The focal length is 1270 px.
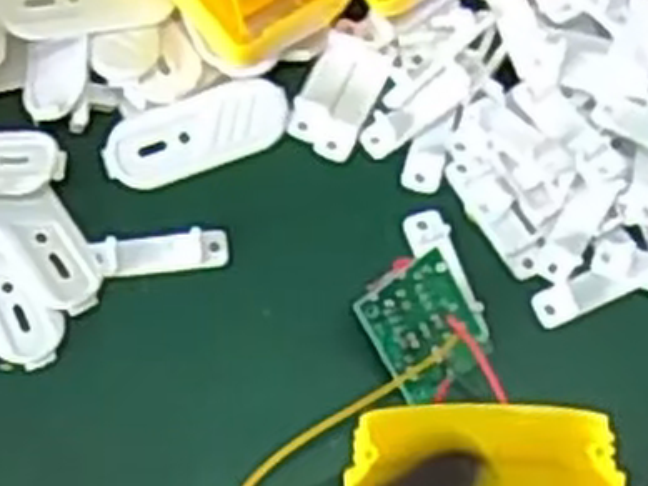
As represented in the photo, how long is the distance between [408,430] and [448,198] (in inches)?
4.10

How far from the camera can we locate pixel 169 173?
334mm

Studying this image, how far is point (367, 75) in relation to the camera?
345 mm

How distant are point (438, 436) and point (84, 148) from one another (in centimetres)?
13.5

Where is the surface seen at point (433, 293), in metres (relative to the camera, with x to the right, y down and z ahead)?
(0.027, 0.013, 0.316)

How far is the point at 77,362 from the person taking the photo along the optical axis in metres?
0.321

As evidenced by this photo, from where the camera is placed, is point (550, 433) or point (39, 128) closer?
point (550, 433)

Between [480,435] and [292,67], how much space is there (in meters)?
0.133

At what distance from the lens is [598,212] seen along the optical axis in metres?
0.333

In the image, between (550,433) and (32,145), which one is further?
(32,145)

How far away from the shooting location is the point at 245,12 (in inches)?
12.96

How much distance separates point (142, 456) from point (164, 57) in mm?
105

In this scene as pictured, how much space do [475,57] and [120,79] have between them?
0.093 meters

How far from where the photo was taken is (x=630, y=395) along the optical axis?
33.3 cm

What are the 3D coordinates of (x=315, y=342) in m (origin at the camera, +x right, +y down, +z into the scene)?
(-0.002, 0.025, 0.327)

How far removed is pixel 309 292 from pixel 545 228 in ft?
0.206

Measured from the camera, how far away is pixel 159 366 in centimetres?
32.2

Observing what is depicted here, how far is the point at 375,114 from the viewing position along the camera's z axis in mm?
340

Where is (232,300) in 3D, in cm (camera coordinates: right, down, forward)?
(-2.4, 1.5, 32.8)

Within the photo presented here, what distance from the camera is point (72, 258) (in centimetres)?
32.3

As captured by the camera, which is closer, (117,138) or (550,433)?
(550,433)
